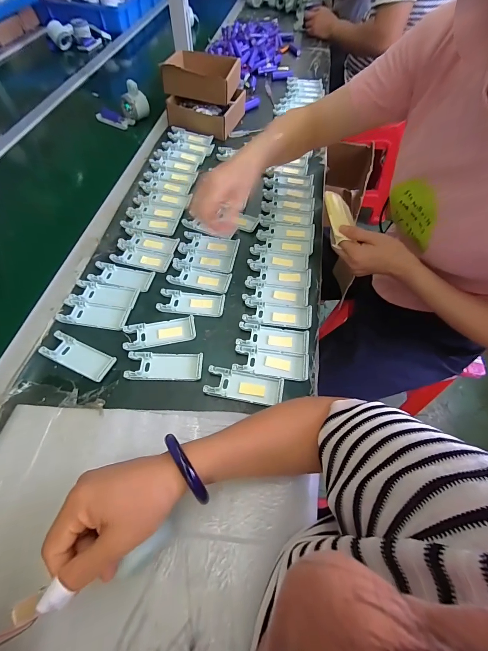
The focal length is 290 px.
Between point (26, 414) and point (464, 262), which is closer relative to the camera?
point (26, 414)

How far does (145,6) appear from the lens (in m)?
1.228

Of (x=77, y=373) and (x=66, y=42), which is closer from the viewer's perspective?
(x=77, y=373)

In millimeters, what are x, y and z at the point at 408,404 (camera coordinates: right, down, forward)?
(497, 239, 886)

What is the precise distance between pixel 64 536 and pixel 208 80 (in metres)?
0.895

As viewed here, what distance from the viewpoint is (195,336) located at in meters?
0.440

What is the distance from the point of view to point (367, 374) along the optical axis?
61.8 cm

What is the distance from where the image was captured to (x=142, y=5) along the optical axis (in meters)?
1.207

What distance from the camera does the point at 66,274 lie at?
1.607ft

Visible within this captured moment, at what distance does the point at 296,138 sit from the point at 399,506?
52.9 centimetres

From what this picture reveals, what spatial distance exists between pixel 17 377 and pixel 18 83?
136.5 cm

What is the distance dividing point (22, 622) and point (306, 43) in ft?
5.495

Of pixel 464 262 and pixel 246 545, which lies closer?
pixel 246 545

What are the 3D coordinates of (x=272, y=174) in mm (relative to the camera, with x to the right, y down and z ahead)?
(64, -336, 652)

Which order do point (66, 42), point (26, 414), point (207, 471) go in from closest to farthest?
1. point (207, 471)
2. point (26, 414)
3. point (66, 42)

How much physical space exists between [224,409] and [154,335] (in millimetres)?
155

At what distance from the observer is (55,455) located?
34.6 centimetres

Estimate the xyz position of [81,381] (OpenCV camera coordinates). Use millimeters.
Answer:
(-224, 77, 403)

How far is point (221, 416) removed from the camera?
37.8 centimetres

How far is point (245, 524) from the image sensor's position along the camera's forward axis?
312mm

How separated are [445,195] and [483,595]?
491mm

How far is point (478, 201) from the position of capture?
1.314ft

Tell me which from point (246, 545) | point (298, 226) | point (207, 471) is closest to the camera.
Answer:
point (207, 471)
